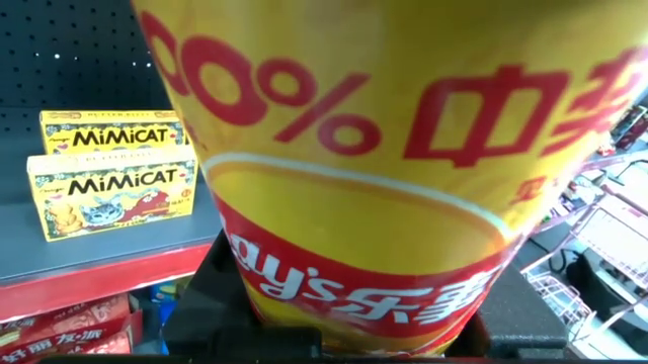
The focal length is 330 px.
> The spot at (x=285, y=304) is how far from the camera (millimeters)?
Roughly 68 millimeters.
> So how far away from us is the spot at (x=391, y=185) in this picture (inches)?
Roughly 1.7 inches.
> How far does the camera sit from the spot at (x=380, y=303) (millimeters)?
Roughly 61 millimeters.
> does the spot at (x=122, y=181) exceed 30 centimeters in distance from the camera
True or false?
True.
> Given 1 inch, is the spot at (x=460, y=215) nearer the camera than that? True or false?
False.
